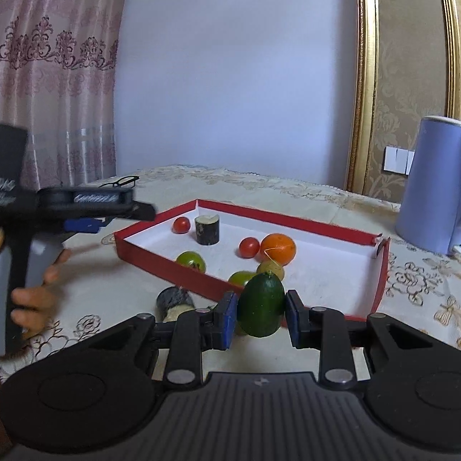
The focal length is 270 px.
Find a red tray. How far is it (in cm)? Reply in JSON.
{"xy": [177, 268], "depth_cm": 26.2}
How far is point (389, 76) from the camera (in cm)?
77.0
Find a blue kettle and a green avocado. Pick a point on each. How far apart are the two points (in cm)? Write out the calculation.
Blue kettle: pixel (443, 188), depth ≈ 36.2 cm
Green avocado: pixel (262, 306), depth ≈ 13.2 cm
Gap across the image ≈ 32.0 cm
Depth gap = 36.2 − 13.2 = 23.0 cm
Total distance = √(gap across the image² + depth gap²) = √(32.0² + 23.0²) = 39.4 cm
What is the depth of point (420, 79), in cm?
73.3
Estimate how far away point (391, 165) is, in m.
0.877
